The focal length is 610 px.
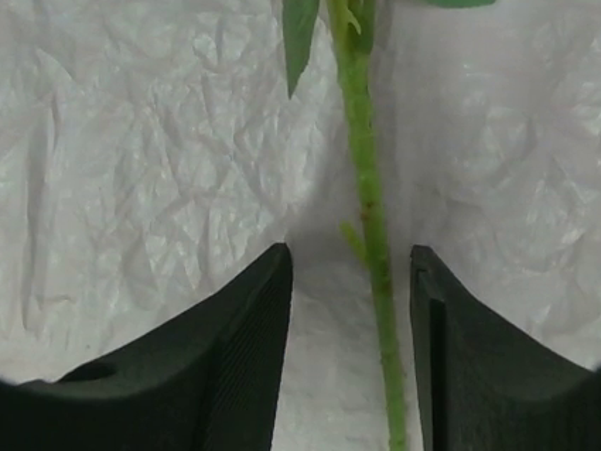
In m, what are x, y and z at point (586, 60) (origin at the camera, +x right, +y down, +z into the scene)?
(0.065, -0.038, 0.129)

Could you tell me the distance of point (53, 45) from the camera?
0.143 meters

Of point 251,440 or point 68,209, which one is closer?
point 251,440

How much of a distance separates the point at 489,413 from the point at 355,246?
96 mm

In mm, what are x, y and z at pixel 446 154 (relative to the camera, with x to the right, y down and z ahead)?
(35, -17, 140)

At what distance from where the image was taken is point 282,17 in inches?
5.32

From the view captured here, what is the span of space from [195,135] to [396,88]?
0.048 m

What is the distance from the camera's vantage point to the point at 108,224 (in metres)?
0.154

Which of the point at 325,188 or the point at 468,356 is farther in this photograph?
the point at 325,188

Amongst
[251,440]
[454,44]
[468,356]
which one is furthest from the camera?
[454,44]

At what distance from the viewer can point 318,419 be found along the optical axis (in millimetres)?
166

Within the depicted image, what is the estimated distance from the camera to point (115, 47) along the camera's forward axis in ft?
0.464

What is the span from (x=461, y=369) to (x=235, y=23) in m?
0.095

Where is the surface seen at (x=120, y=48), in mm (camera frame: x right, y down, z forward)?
(-40, -41, 142)

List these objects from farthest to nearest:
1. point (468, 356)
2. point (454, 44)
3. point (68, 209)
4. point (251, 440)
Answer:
1. point (68, 209)
2. point (454, 44)
3. point (251, 440)
4. point (468, 356)

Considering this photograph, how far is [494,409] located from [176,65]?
11.3 centimetres

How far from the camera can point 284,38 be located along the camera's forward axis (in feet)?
0.447

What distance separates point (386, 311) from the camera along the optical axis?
154 millimetres

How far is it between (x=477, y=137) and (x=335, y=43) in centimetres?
4.0

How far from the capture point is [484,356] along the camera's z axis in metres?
0.077

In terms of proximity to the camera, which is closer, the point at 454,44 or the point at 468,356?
the point at 468,356

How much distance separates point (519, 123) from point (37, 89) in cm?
11.2

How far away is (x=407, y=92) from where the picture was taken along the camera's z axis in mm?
137
